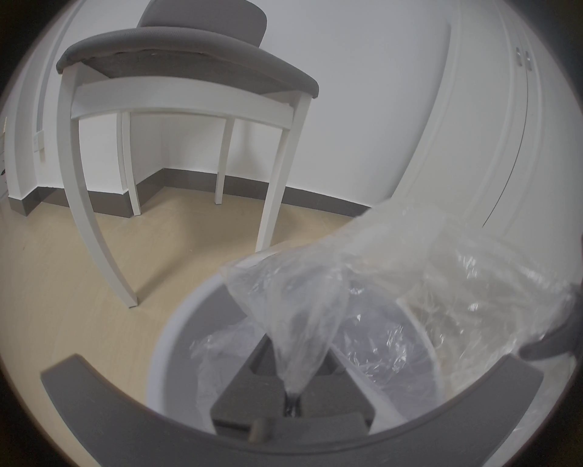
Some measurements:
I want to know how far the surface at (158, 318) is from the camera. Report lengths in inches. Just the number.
9.4
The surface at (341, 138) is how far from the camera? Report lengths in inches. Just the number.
25.9
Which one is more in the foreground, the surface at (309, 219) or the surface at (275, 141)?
surface at (275, 141)
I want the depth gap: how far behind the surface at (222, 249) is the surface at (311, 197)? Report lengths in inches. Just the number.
14.7
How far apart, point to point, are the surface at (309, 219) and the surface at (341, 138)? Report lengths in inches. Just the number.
16.6
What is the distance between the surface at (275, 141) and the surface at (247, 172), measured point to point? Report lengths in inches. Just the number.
7.4
